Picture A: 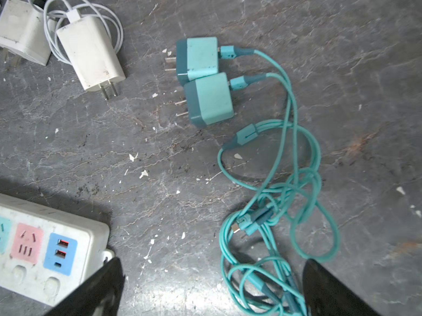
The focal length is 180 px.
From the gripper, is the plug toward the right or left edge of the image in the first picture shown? left
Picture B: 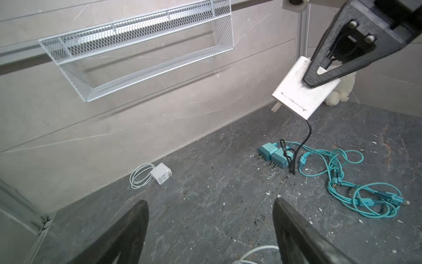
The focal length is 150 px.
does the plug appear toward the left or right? right
